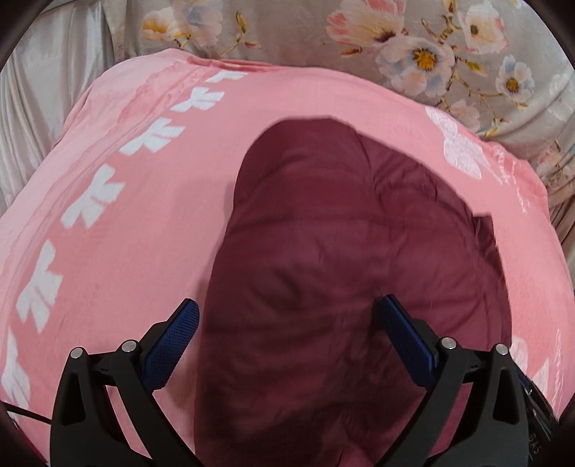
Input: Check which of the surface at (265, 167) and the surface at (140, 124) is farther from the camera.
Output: The surface at (140, 124)
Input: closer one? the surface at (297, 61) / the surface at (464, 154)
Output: The surface at (464, 154)
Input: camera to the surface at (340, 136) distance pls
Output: 6.6in
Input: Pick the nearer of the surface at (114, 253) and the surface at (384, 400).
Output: The surface at (384, 400)
